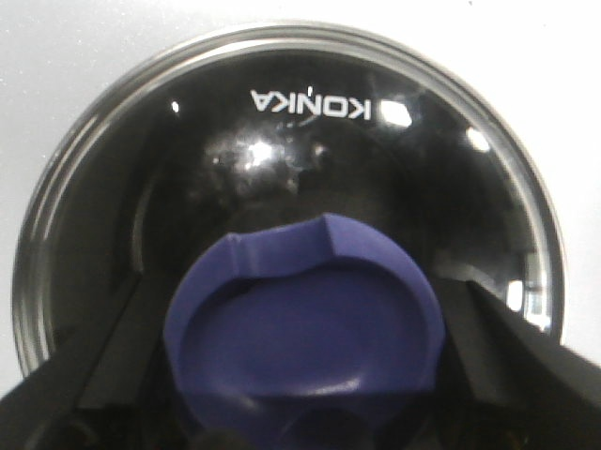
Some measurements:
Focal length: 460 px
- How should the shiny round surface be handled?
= Gently, to avoid scratches.
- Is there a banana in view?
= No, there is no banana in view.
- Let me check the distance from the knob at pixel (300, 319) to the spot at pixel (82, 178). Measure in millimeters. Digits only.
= 95
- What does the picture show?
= A blue-purple rounded piece sits in front of a shiny black disc with a silvery rim and white lettering, on a pale surface.
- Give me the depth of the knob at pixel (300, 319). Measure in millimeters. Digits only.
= 91
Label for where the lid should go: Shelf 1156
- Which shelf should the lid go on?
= The lid should go on Shelf 1156.
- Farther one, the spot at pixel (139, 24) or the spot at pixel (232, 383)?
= spot at pixel (139, 24)
